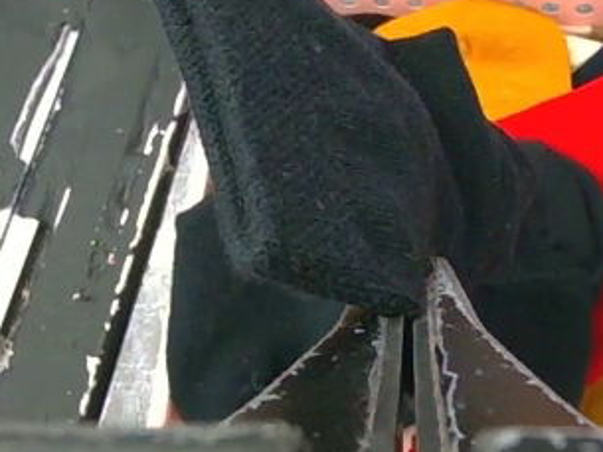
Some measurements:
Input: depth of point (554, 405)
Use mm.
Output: 83 millimetres
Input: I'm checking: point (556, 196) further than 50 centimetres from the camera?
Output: nope
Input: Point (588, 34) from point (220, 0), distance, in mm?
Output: 288 millimetres
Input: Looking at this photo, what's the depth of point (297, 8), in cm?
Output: 12.1 centimetres
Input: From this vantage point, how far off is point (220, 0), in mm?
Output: 113 millimetres
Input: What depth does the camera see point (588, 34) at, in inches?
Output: 14.2 inches
